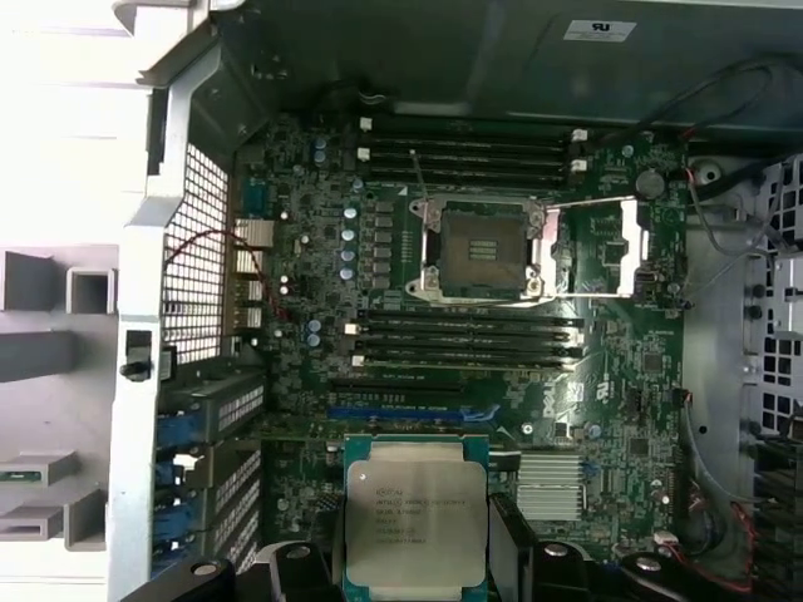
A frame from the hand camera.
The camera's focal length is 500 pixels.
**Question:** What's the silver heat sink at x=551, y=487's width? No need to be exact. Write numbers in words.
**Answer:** Four centimetres.

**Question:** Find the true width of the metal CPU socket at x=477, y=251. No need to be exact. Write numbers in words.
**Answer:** Six centimetres.

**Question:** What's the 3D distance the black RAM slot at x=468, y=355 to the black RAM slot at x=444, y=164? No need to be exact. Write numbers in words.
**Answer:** Thirteen centimetres.

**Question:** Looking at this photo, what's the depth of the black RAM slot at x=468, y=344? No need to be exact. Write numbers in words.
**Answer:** Thirty-four centimetres.

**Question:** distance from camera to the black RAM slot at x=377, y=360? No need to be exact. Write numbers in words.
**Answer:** Thirty-four centimetres.

